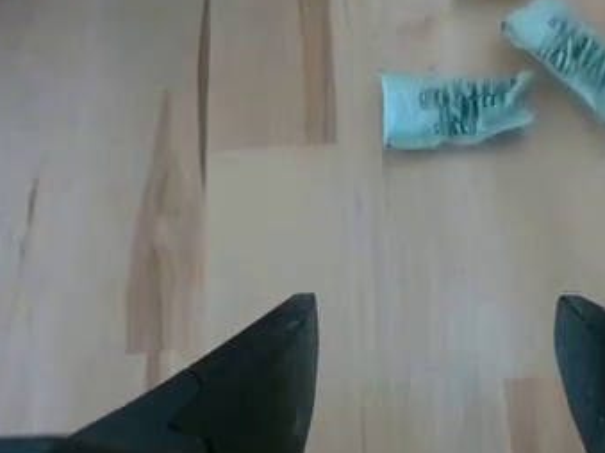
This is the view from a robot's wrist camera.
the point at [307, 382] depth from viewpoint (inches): 4
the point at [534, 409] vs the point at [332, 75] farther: point at [332, 75]
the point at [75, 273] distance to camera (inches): 7
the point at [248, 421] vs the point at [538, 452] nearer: point at [248, 421]
